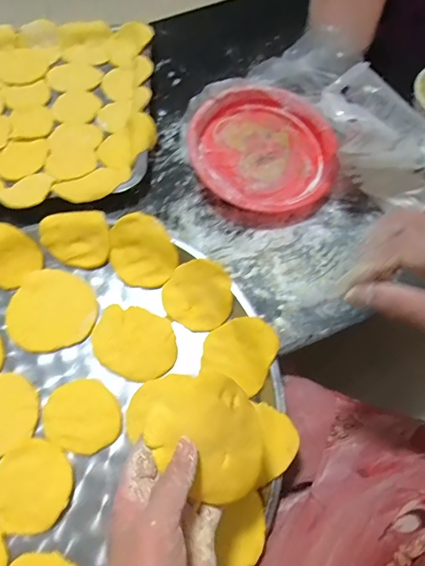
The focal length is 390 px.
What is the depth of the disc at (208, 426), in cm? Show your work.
Opposite edges: (203, 374), (203, 502)
Real size ≈ 9.2 cm
Apparent size = 502 − 374 = 128 px
Depth = focal length × real size / apparent size = 390 × 9.2 / 128 = 28.0 cm
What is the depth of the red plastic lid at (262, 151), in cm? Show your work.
Opposite edges: (187, 150), (337, 150)
Real size ≈ 19.7 cm
Apparent size = 337 − 187 = 150 px
Depth = focal length × real size / apparent size = 390 × 19.7 / 150 = 51.2 cm
